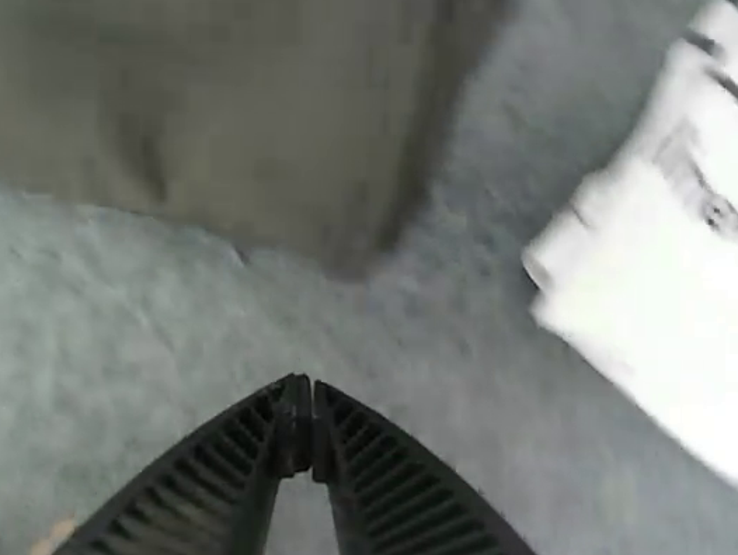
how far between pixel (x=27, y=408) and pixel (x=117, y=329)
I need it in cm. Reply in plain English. From pixel (x=27, y=408) to pixel (x=117, y=329) it is 4.3 cm.
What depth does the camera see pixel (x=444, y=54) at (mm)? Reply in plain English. Looking through the camera, pixel (x=444, y=54) is about 230 mm away.
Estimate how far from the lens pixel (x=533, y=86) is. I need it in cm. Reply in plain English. From the viewpoint of this photo, pixel (x=533, y=86) is 23.5 cm away.
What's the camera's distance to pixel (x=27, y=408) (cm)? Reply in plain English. Pixel (x=27, y=408) is at a depth of 22.7 cm.
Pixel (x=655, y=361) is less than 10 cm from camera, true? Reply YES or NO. NO
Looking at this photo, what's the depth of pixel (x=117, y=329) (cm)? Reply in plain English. Looking through the camera, pixel (x=117, y=329) is about 22.7 cm away.
